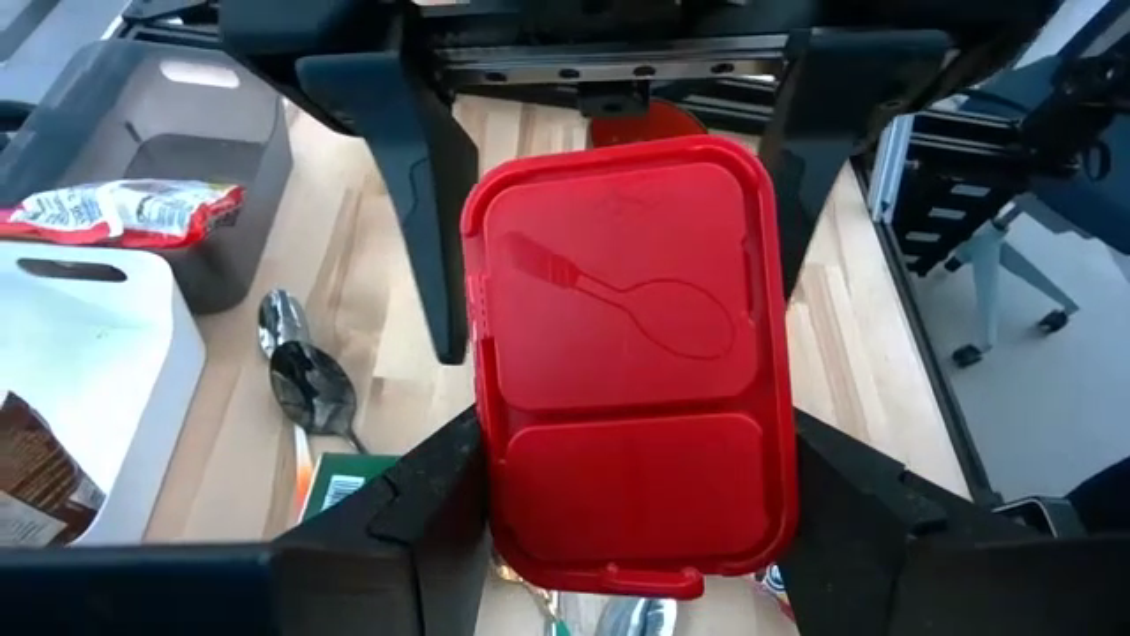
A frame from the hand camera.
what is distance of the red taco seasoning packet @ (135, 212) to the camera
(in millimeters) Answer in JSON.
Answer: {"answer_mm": 340}
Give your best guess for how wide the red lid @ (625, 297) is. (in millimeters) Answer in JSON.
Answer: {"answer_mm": 46}
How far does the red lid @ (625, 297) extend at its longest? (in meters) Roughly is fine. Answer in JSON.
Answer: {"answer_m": 0.07}
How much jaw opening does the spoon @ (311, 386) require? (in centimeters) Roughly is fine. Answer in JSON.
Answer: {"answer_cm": 4}
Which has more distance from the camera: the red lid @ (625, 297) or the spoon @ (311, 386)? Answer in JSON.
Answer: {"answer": "spoon"}
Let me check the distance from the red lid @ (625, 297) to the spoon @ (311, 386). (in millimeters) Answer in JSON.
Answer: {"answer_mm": 338}
